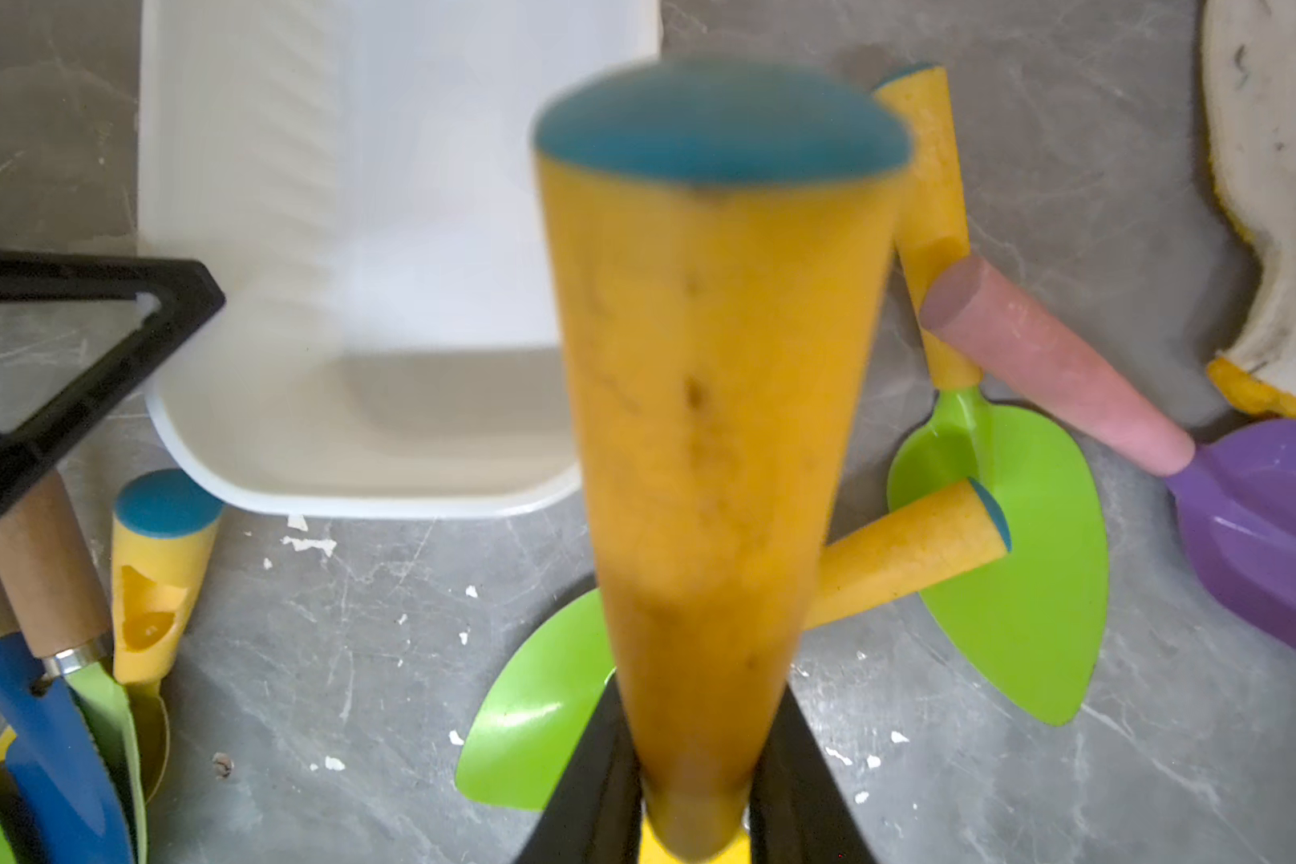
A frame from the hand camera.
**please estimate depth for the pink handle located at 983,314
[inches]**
6.5 inches.

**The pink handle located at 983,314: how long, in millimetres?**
107 millimetres.

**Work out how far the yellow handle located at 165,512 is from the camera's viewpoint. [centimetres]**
16.8 centimetres.

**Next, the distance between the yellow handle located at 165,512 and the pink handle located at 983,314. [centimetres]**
25.9 centimetres.

